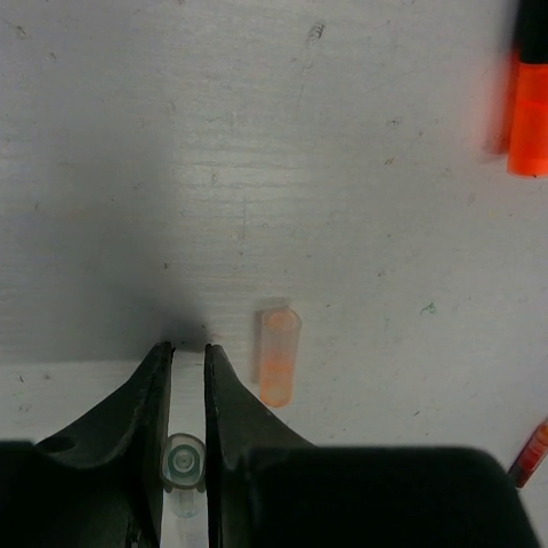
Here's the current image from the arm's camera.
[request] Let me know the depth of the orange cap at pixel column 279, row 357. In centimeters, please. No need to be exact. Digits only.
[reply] 15
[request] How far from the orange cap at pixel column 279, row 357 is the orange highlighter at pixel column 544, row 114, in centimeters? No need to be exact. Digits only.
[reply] 10
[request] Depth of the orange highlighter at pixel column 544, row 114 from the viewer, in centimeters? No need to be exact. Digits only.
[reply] 12
